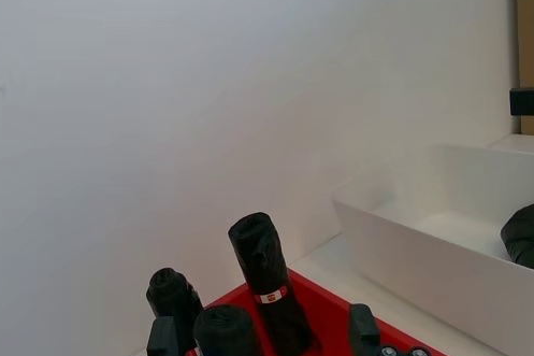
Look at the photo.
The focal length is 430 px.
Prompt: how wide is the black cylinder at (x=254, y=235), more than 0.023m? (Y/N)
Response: Y

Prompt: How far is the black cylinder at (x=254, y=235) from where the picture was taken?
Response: Close to 0.393m.

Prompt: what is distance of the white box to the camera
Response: Roughly 0.615m.

